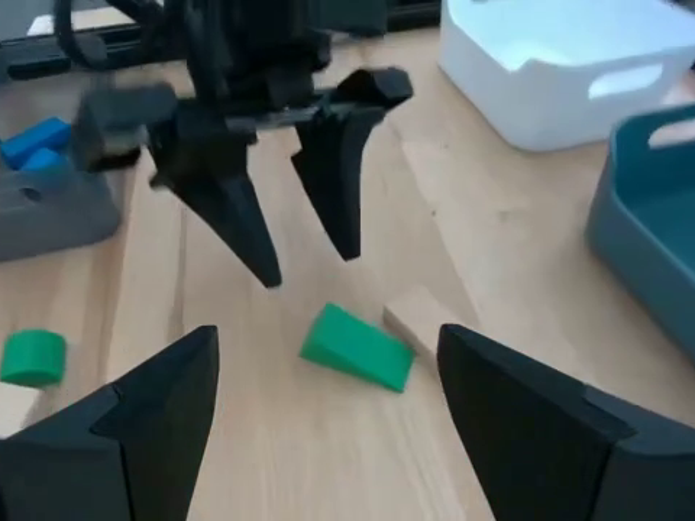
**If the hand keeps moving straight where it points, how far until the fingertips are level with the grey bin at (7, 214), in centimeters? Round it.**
22 cm

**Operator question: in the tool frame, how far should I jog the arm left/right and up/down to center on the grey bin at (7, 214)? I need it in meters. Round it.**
left: 0.20 m and down: 0.03 m

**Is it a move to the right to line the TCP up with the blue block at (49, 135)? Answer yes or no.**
no

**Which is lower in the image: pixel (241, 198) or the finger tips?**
the finger tips

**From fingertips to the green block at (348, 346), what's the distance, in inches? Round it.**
6 in

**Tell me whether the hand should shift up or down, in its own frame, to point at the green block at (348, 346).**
down

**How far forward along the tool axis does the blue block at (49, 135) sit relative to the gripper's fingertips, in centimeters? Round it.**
35 cm

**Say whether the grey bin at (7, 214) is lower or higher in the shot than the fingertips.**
higher

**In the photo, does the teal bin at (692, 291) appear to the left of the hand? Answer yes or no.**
no

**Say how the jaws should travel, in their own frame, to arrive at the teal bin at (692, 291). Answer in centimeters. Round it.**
right: 20 cm, down: 4 cm and forward: 12 cm

